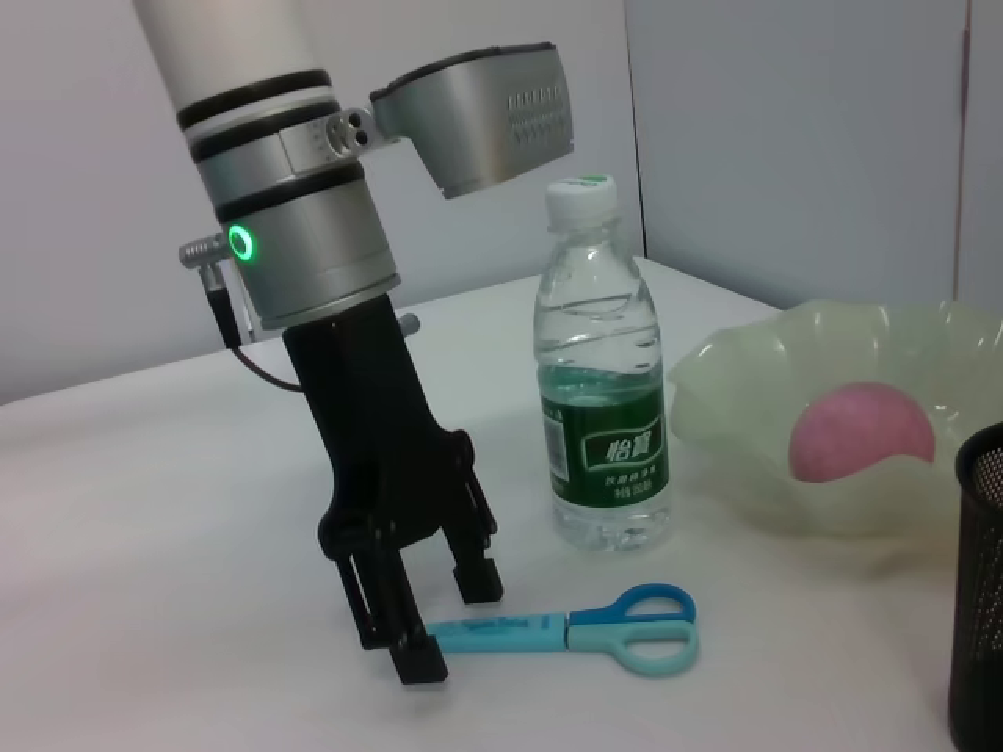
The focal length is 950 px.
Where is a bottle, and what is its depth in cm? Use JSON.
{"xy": [597, 343], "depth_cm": 42.7}
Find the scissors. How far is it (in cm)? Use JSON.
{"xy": [601, 630], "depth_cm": 40.4}
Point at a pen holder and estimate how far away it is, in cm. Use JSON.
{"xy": [977, 666], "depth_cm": 31.3}
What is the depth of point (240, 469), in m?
0.612
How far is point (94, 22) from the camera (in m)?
0.736
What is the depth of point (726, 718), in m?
0.359
